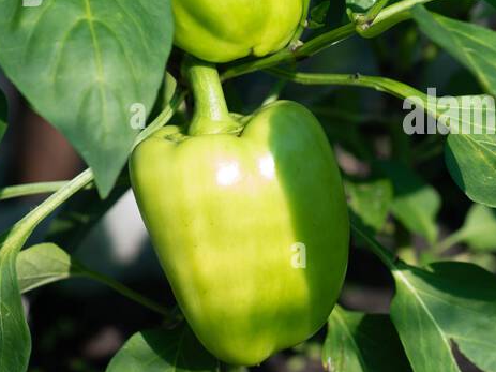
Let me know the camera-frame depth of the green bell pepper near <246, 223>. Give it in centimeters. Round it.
71
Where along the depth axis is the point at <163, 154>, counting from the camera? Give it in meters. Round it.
0.71
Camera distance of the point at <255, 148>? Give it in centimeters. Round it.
71
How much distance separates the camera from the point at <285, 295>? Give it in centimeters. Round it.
73
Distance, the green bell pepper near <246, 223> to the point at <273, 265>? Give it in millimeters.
22
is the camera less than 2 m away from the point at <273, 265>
Yes.
